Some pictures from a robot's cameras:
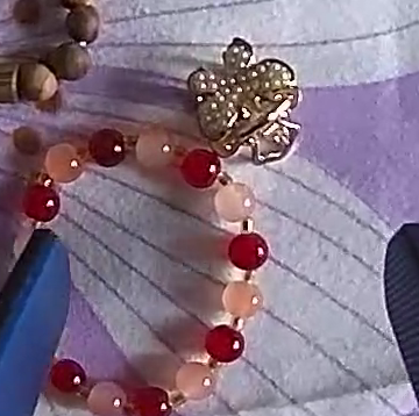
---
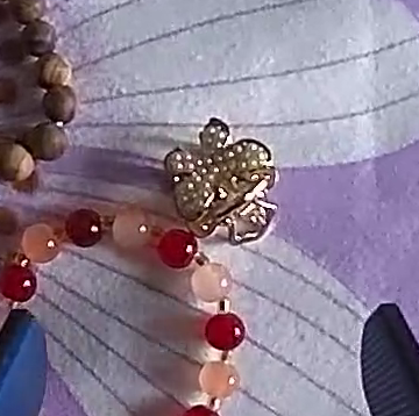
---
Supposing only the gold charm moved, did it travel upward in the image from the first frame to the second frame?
no
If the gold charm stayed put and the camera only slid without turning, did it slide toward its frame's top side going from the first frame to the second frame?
yes
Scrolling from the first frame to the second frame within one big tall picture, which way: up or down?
up
